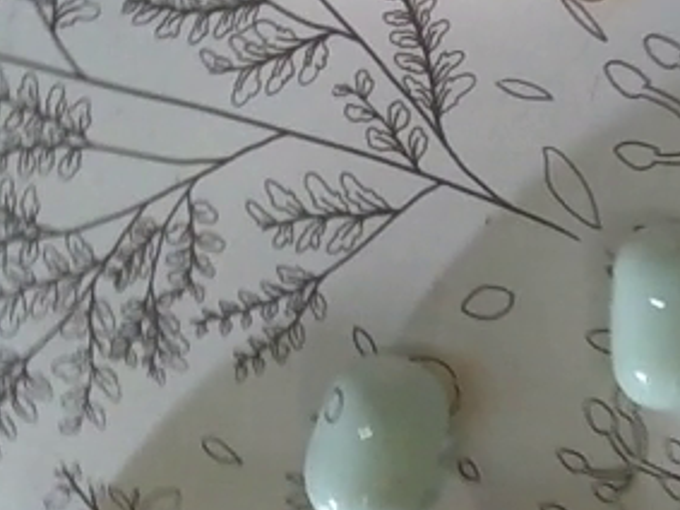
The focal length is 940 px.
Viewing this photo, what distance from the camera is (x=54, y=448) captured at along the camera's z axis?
12.5cm

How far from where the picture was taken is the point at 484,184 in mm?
117

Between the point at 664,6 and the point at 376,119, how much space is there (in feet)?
0.121

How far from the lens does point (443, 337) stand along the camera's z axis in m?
0.119

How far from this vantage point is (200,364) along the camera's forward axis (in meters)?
0.122

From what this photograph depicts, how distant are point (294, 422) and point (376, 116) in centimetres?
4.0

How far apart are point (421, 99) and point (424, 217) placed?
0.047 feet

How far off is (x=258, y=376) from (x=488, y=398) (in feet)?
0.098

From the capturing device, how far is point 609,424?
0.117 metres

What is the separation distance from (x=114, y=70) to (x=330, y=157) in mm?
30

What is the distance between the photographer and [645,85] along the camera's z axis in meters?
0.114

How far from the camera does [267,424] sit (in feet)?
0.400

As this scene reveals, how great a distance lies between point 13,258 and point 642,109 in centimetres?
8.2

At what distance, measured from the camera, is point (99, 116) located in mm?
121

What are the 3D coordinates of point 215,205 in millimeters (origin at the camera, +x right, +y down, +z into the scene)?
(-16, -6, 120)

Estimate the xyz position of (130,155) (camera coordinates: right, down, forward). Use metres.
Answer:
(-0.027, -0.013, 0.121)

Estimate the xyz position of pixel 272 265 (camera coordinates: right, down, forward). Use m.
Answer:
(-0.009, 0.001, 0.120)

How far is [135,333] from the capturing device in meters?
0.123
